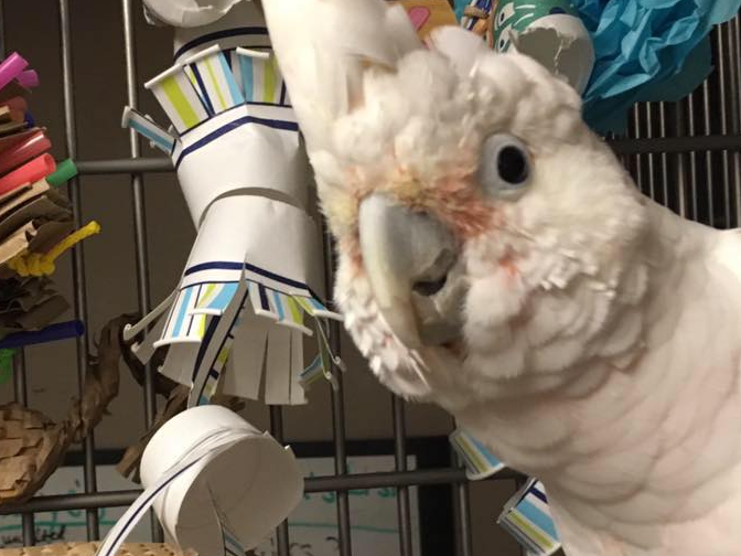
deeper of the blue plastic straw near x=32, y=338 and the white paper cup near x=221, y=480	The blue plastic straw.
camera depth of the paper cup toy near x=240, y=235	22.5 inches.
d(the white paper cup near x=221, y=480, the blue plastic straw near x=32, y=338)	5.7 inches.
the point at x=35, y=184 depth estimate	23.6 inches.
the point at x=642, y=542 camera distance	20.0 inches.
